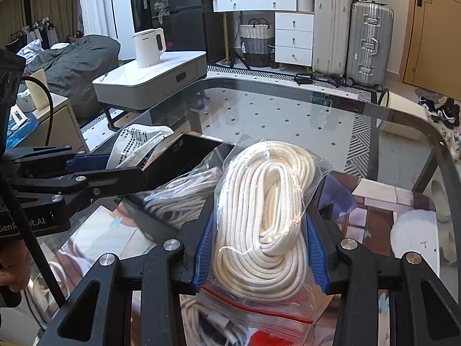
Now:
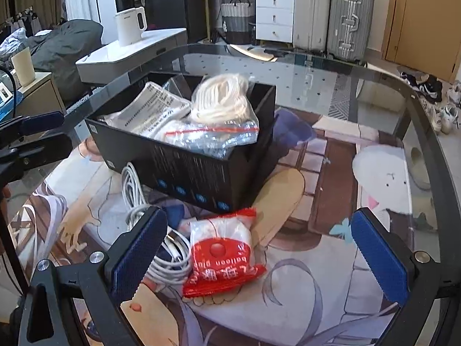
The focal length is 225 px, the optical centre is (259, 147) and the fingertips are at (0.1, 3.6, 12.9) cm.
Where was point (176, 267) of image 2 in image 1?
out of view
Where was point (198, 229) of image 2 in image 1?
[254, 321]
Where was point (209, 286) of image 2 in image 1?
out of view
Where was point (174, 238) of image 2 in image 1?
[231, 327]
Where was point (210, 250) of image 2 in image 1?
[268, 338]
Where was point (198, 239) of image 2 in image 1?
[255, 330]
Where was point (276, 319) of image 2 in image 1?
out of view
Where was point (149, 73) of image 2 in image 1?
[184, 135]
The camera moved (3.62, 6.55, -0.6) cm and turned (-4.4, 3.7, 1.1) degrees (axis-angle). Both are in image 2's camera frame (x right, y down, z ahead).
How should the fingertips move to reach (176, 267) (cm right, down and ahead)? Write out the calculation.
Match in image 1: out of view, so can't triangulate
Depth: about 13.9 cm
Right of the camera: about -6.1 cm
Down from the camera: about 8.7 cm
Offset = (right, down, depth) - fingertips = (-6.1, 8.7, 13.9) - (0.1, 3.6, 12.9) = (-6.2, 5.1, 1.0) cm
Between the fingers? no
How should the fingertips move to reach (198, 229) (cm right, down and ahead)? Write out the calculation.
Match in image 1: (254, 321)
Lens distortion: too large to triangulate
Depth: about 15.6 cm
Right of the camera: about -4.6 cm
Down from the camera: about 6.1 cm
Offset = (right, down, depth) - fingertips = (-4.6, 6.1, 15.6) - (0.1, 3.6, 12.9) = (-4.7, 2.5, 2.7) cm
Between the fingers? no
